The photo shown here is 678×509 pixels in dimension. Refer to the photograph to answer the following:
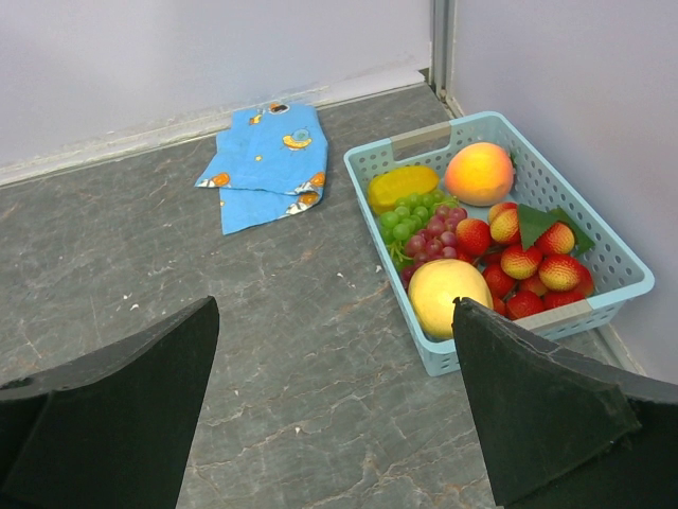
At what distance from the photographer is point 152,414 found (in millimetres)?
96

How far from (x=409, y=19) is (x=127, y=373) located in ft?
2.553

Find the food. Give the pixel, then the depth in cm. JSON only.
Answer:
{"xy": [445, 292], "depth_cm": 36.0}

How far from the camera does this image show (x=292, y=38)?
0.700 metres

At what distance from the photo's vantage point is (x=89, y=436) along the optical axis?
2.87 inches

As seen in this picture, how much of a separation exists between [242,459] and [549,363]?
1.223 ft

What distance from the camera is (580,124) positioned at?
422 mm

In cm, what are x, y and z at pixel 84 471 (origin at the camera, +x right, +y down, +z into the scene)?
(-4.5, 3.8, 7.2)

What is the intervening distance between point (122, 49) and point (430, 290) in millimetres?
639

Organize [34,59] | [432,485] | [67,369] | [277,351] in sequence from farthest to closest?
[34,59] > [277,351] > [432,485] > [67,369]

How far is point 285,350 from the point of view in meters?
0.454

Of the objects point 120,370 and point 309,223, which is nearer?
point 120,370

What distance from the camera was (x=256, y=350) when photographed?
0.460 m

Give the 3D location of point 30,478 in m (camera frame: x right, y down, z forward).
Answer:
(-0.047, 0.034, 0.062)

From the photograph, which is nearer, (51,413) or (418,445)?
(51,413)

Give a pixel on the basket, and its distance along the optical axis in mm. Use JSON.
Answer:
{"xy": [621, 278], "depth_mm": 375}

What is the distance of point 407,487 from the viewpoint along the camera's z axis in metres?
0.353

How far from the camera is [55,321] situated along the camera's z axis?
533mm

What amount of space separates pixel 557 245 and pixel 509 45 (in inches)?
11.23
